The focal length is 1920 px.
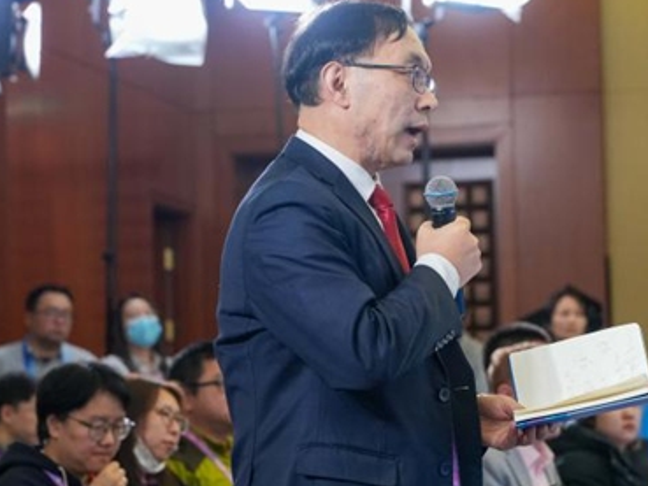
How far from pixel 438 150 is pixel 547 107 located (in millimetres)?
641

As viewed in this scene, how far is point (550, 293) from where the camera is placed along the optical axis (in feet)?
32.0

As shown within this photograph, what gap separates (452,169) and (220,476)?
506 centimetres

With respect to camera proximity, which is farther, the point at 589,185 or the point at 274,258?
the point at 589,185

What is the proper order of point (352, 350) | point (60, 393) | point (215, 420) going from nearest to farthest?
point (352, 350), point (60, 393), point (215, 420)

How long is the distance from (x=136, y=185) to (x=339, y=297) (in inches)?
279

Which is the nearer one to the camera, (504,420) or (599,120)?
(504,420)

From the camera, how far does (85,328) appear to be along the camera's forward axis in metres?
8.64

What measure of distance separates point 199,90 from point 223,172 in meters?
0.46

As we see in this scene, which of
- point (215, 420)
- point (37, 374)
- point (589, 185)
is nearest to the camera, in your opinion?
point (215, 420)

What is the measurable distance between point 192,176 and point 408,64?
7.67m

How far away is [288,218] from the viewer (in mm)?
2406

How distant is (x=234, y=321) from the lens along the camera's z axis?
8.09 feet

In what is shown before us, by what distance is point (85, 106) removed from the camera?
8.81 meters

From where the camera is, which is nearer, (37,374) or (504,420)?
(504,420)

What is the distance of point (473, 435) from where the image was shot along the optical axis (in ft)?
8.29

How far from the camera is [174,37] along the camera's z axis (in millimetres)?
8214

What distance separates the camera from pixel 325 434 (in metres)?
2.36

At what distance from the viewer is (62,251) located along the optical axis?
8441 millimetres

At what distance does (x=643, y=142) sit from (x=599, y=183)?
12.6 inches

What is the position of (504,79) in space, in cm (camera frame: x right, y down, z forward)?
(94, -84, 993)

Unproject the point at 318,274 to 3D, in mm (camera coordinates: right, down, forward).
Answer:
(-6, 39, 2340)

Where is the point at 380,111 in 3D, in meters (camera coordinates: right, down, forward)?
(0.07, -0.17, 2.51)
